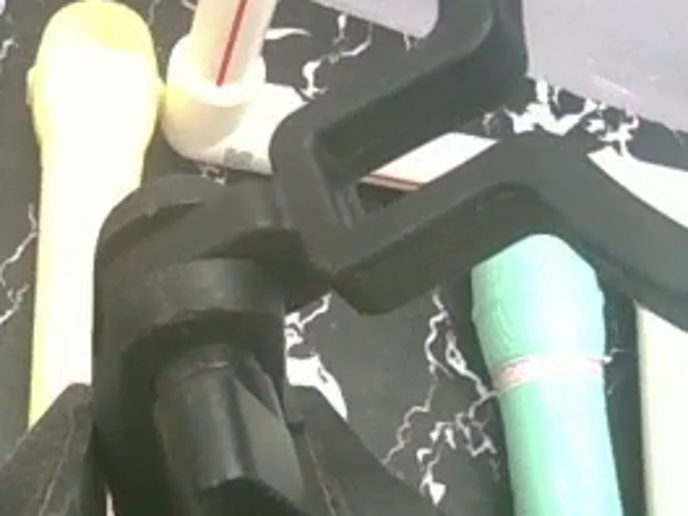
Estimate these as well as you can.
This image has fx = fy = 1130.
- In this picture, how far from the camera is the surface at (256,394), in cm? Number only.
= 11.4
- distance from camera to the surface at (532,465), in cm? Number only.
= 38.9
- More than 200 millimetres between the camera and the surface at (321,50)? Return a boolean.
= true
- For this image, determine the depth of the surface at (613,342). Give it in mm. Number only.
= 443
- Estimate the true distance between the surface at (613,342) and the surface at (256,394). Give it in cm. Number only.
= 34.7
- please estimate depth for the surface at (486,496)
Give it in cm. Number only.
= 40.1
